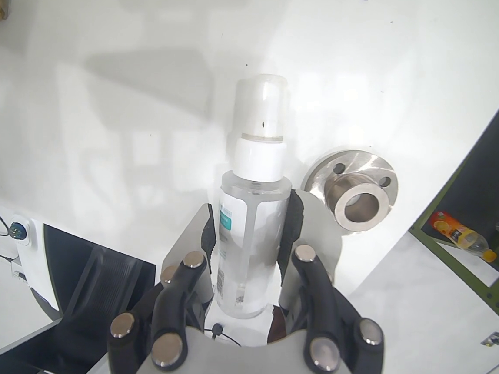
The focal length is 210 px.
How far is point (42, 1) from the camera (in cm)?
10.1
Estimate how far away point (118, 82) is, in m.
0.120
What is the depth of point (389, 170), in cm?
12.0
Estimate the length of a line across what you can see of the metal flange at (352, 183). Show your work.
Physical size ~ 5.0 cm
Edge pixels: (326, 157), (385, 216)
Size in the image = sqrt((385 - 326)**2 + (216 - 157)**2) = 83 px
